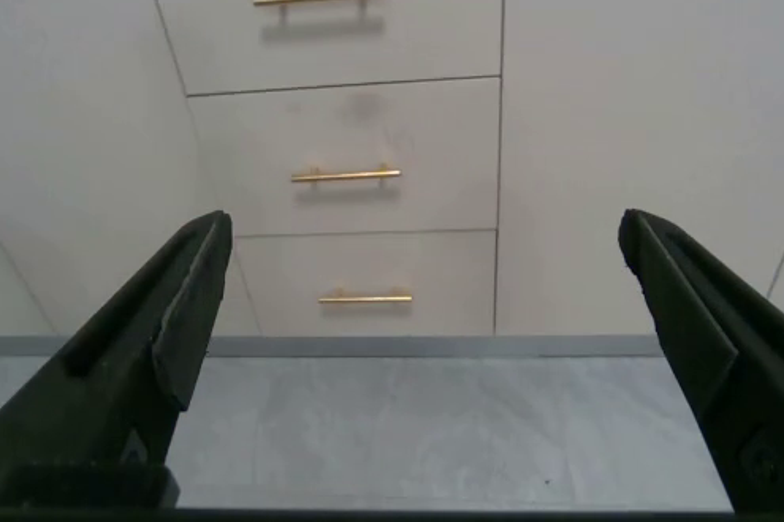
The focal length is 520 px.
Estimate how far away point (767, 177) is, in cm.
75.8
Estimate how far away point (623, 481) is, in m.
0.787
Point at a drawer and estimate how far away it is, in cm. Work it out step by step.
Pixel: (418, 32)
Edge pixels: (165, 22), (499, 22)
Size in the image = 499 - 165 = 334 px
Physical size ≈ 42.1 cm
Distance = focal length × physical size / size in the image = 520 × 42.1 / 334 = 65.5 cm
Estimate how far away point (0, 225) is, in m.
0.897
